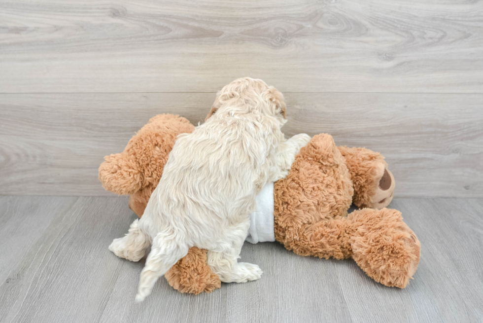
How do the surface at column 138, row 259 and the puppy near column 213, row 186 compare, which is closer to the camera? -> the puppy near column 213, row 186
Give me the depth of the brown teddy bear near column 293, row 205. (in millimetres) -> 650 mm
Estimate how far the brown teddy bear near column 293, row 205 lies from the puppy near column 213, row 186 in the physical scene. (in millimetres) -> 143 mm
Work out how far the surface at column 39, row 258 is from the camera's viewpoint. (in millimetres) -> 678 mm
